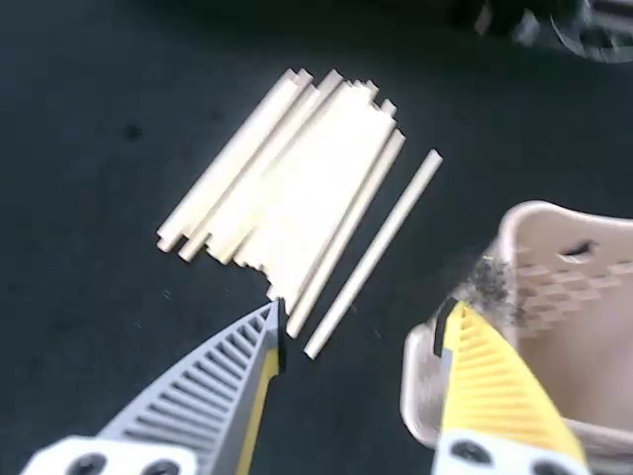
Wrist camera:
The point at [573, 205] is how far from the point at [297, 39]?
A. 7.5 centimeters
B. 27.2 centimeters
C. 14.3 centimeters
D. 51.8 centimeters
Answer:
B.
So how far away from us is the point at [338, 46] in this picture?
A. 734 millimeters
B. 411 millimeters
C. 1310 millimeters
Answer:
B.
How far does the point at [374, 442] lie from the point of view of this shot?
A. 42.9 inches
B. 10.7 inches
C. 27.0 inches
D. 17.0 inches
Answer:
B.
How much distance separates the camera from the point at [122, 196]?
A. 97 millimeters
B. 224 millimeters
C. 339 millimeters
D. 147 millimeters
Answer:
C.
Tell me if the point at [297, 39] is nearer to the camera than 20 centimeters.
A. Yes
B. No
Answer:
B.
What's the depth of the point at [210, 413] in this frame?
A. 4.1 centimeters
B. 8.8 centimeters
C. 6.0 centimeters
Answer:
B.
